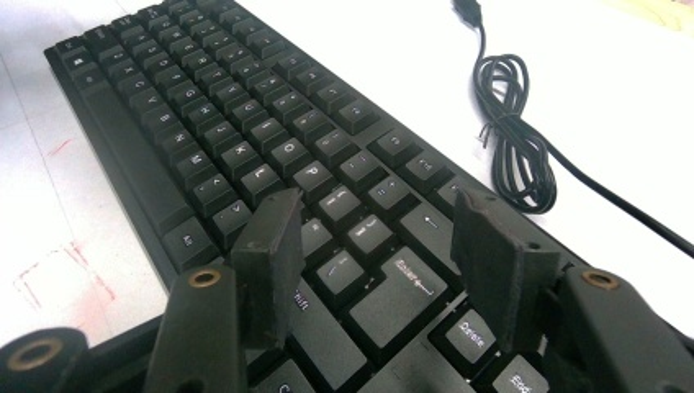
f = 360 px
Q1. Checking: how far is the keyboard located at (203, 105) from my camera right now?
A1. Roughly 18.8 centimetres

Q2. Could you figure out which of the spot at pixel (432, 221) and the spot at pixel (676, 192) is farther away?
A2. The spot at pixel (676, 192)

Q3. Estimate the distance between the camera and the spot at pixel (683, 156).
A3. Roughly 18.8 centimetres

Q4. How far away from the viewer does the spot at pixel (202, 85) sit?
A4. Roughly 20.3 centimetres

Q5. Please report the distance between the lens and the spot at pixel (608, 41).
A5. Roughly 25.4 centimetres

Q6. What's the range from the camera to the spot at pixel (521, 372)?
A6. Roughly 11.0 centimetres

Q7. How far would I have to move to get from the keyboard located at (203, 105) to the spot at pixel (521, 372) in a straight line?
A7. Roughly 18.3 centimetres

